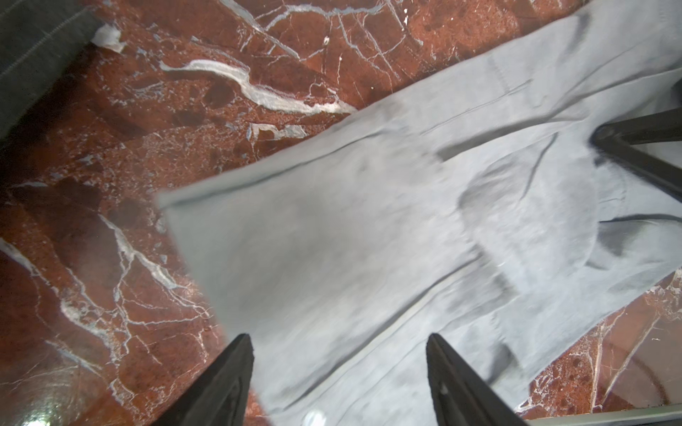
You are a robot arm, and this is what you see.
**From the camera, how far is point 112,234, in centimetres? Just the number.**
13.7

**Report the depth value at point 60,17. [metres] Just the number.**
0.107

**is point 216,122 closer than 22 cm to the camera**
Yes.

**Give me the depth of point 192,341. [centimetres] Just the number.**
15.4

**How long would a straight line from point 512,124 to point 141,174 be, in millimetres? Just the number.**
253

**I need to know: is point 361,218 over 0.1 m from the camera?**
Yes.

